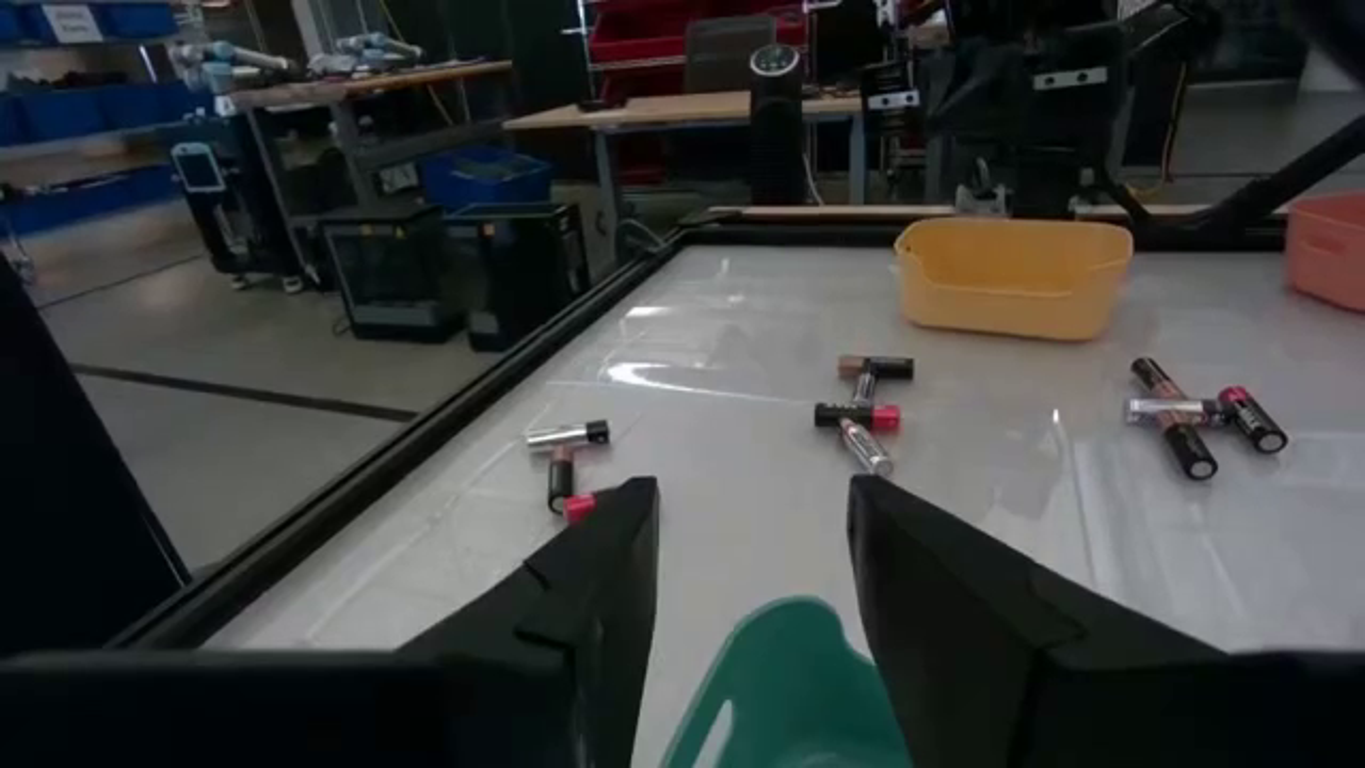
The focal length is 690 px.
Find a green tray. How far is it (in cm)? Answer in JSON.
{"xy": [798, 683], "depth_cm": 22.3}
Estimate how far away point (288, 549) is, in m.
0.34
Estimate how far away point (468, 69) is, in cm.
372.1
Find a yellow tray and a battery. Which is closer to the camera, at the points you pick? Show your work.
Yellow tray: at (965, 257), depth ≈ 56.8 cm
Battery: at (1253, 423), depth ≈ 35.2 cm
Compare the depths: 35.2 < 56.8
Closer: battery
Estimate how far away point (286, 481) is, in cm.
194.8
